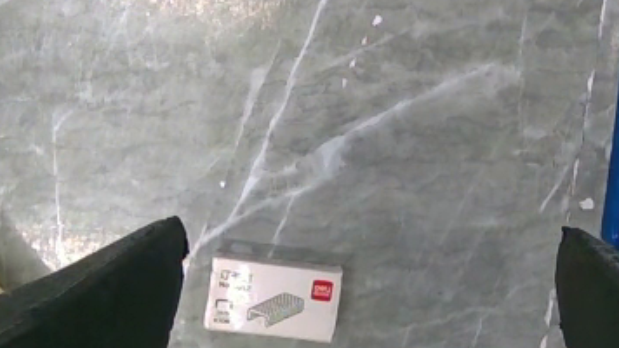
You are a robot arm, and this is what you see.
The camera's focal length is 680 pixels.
How far must the arm move sideways so the gripper is aligned with the small box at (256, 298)? A rough figure will do. Left: 5cm.
Ignoring left-right and up-down, how far ahead of the fingers along the tool axis is the small box? A rough figure will do. 5cm.
